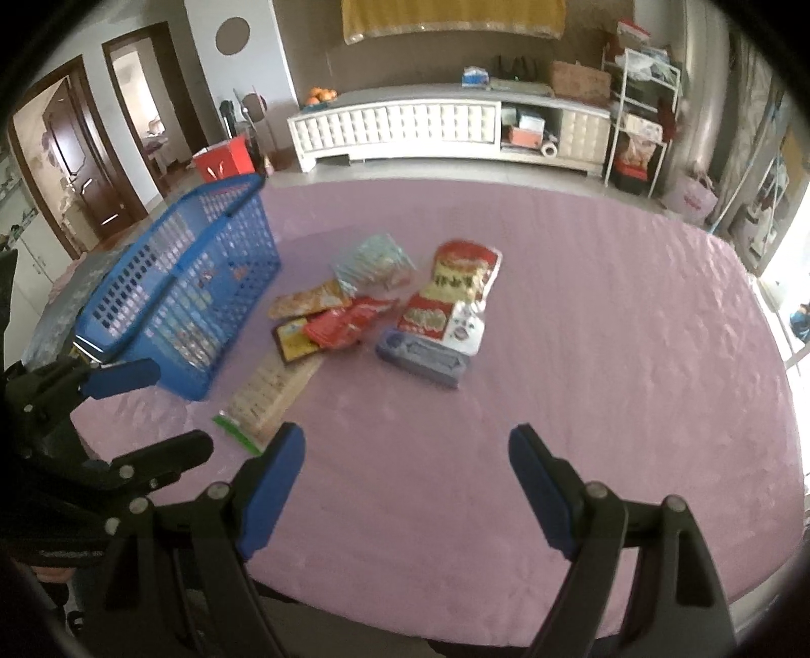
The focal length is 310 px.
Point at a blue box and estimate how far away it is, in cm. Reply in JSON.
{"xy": [421, 357], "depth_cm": 26.2}
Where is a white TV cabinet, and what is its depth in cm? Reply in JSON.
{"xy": [445, 125], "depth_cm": 129.3}
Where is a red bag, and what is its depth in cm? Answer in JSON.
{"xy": [221, 160], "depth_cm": 147.8}
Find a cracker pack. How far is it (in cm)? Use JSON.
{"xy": [273, 389], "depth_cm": 26.5}
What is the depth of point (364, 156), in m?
1.517
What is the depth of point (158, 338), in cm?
20.6
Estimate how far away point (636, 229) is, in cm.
36.5
